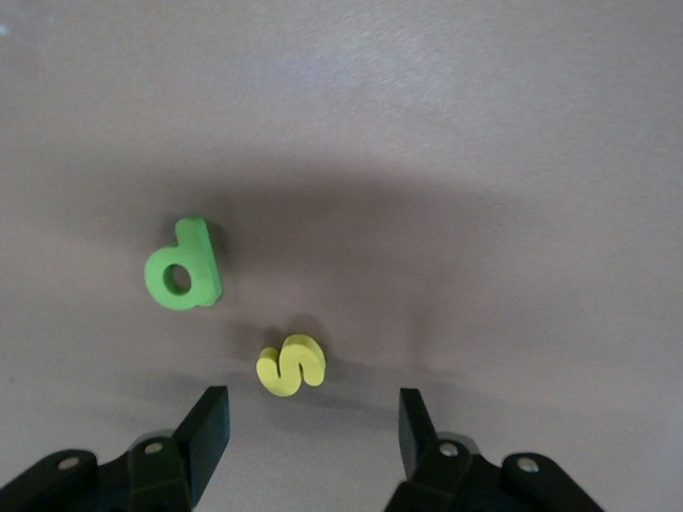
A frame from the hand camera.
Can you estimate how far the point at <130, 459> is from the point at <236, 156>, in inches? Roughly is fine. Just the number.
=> 4
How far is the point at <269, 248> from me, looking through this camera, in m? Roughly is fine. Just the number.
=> 0.15
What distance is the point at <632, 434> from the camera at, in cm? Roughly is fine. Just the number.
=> 17
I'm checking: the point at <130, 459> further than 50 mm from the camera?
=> yes
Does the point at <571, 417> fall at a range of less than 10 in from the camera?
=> yes
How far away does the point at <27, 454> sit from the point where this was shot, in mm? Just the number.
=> 180
